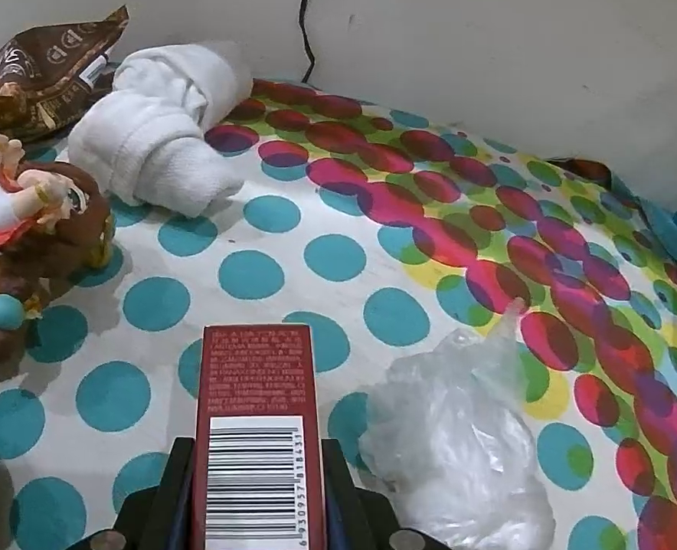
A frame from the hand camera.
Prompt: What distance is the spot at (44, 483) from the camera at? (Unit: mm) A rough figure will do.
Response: 105

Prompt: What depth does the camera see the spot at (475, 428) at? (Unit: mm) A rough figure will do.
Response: 104

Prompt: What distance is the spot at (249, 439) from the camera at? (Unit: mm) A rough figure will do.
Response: 98

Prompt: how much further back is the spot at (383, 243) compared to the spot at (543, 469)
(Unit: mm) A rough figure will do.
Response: 60

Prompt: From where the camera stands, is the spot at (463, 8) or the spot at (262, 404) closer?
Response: spot at (262, 404)

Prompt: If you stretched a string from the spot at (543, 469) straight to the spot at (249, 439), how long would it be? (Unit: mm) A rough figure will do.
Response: 99

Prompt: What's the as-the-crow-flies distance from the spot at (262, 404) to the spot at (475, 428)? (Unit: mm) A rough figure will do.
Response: 51

